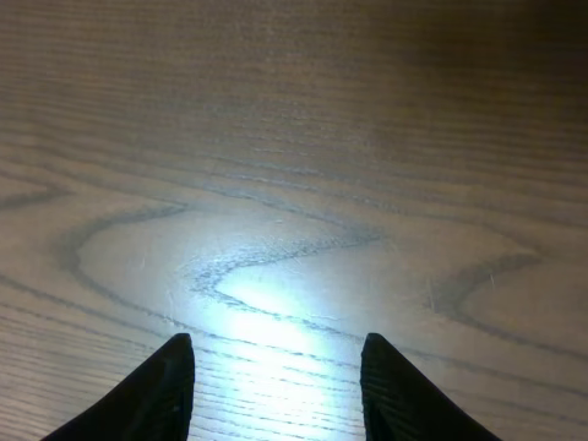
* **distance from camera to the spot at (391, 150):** 215 mm
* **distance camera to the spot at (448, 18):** 201 mm
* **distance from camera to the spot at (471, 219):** 216 mm
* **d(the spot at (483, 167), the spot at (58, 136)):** 246 mm
